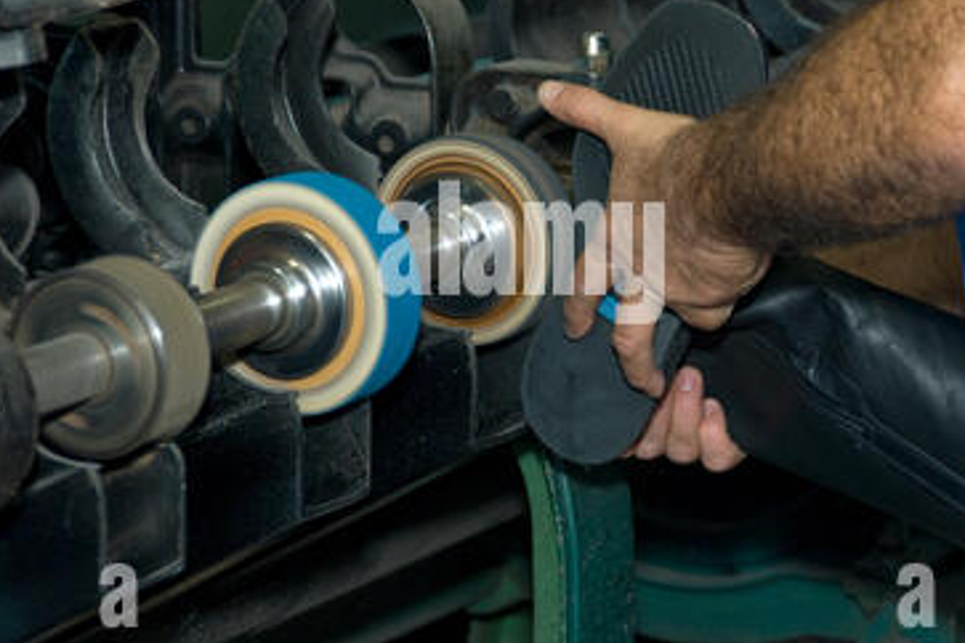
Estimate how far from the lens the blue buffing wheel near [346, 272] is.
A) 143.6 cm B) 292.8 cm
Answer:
A
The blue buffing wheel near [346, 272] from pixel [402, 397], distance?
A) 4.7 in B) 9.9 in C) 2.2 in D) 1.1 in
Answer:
A
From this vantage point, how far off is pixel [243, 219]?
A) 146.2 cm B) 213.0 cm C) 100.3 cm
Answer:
A
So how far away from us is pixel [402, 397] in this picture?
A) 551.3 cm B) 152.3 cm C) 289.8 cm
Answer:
B
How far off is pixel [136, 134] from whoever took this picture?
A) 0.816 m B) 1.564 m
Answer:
B
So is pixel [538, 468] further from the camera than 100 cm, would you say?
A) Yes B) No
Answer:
A
